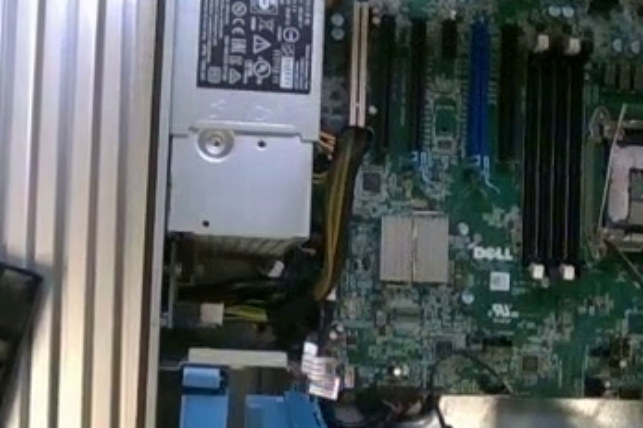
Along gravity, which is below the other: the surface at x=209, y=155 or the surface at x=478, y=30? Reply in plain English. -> The surface at x=478, y=30 is lower.
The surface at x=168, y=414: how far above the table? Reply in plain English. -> It's 0.144 metres up.
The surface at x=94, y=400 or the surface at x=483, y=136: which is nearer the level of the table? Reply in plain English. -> The surface at x=94, y=400 is lower.
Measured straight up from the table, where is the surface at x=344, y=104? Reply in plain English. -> Its height is 0.016 metres.
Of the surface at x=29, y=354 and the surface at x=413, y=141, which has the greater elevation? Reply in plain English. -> The surface at x=413, y=141 is higher.
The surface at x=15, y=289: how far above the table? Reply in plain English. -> It's 0.028 metres up.
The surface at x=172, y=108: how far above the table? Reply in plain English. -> It's 0.165 metres up.
